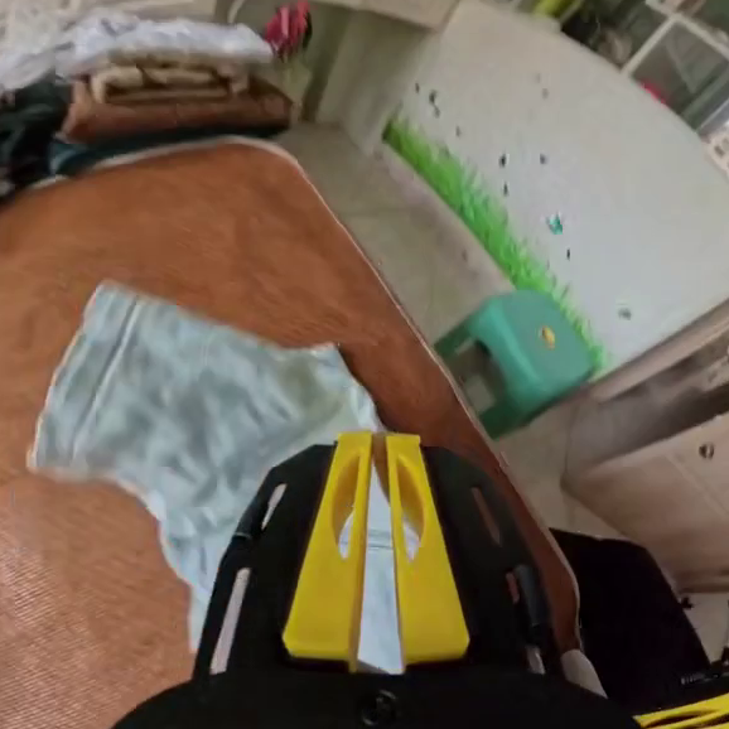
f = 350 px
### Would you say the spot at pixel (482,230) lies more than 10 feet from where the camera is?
No.

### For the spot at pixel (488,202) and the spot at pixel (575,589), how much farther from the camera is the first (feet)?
4.5 feet.

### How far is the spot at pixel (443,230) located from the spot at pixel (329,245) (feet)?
5.3 feet.

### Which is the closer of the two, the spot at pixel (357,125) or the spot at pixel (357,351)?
The spot at pixel (357,351).

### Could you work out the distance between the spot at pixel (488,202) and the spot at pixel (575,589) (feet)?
6.0 feet.

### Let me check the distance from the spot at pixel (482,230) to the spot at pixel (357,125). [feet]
4.3 feet.

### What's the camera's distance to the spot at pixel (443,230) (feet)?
6.7 feet.

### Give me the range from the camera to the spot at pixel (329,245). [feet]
2.1 feet.

